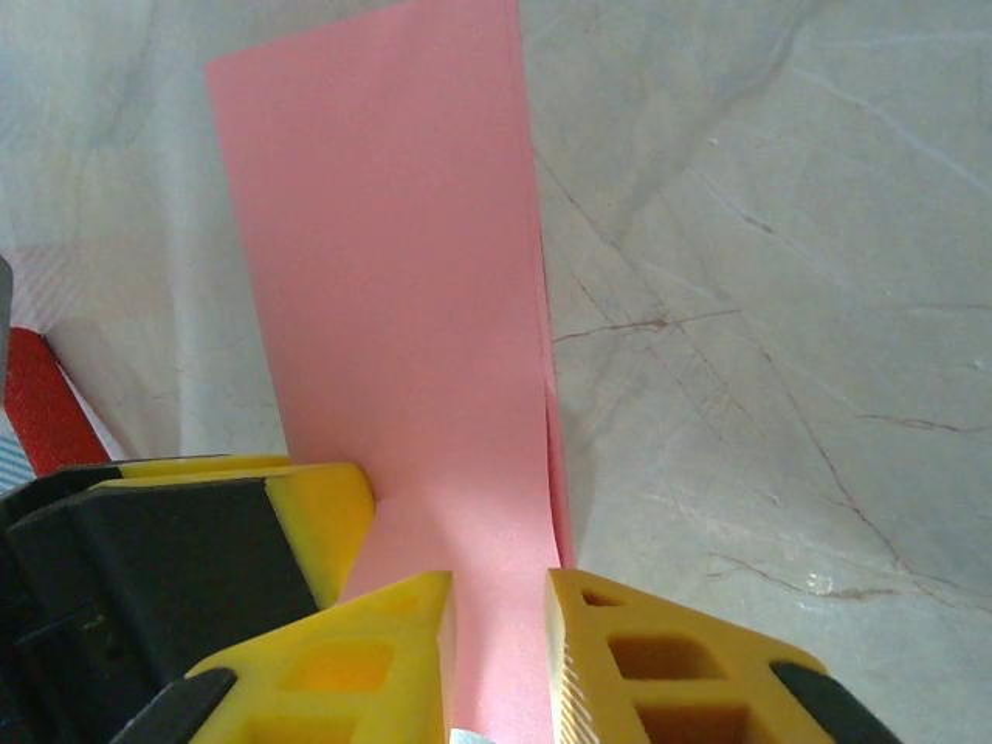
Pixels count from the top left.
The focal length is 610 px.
Measured along the approach axis, the fingertips are short of the pink paper sheet at (374, 130) by 8.8 cm.
Pointing the fingers straight at the pink paper sheet at (374, 130) calls for a shift of 2.9 cm left and 6.1 cm up.
